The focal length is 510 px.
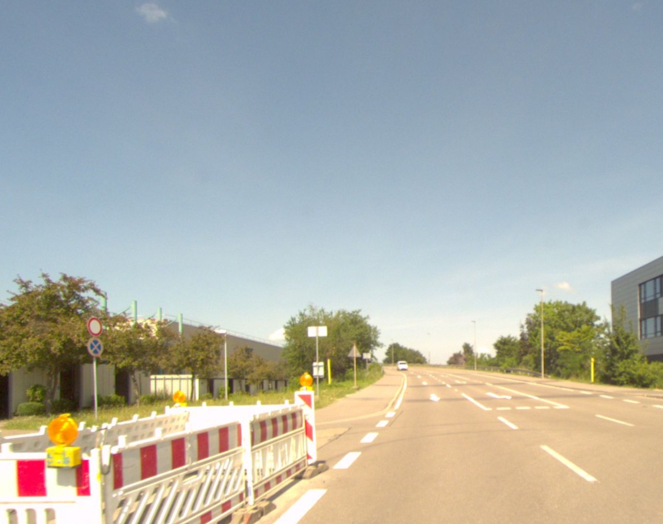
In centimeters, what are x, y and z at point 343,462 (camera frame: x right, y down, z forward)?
(22, 362, 904)

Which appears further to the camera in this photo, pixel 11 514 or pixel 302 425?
pixel 302 425

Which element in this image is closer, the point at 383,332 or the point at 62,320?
the point at 62,320

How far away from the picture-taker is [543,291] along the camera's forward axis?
4441cm

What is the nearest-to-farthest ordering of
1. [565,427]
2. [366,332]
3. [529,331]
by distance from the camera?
[565,427]
[529,331]
[366,332]

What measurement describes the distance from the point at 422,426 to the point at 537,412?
5586 millimetres

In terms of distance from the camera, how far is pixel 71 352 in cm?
2360

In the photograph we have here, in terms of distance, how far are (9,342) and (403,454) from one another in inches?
602

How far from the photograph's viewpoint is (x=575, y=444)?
942cm

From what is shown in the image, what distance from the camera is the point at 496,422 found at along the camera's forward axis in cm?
1421

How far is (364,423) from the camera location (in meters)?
15.5

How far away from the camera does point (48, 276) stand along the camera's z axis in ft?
74.3

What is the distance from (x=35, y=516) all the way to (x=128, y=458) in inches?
128

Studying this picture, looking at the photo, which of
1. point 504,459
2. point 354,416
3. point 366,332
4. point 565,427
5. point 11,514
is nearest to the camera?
point 11,514

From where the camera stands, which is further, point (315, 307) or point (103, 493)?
point (315, 307)

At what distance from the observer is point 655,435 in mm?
10094

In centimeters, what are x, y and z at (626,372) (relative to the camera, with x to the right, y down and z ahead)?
(1747, 620, 2702)

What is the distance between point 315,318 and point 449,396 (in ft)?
79.2

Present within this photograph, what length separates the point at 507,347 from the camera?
2792 inches

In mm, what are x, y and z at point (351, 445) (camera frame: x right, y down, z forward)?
(455, 4018, 10992)

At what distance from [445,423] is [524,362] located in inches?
1934

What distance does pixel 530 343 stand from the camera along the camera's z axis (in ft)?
176

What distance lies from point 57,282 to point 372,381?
82.1 feet
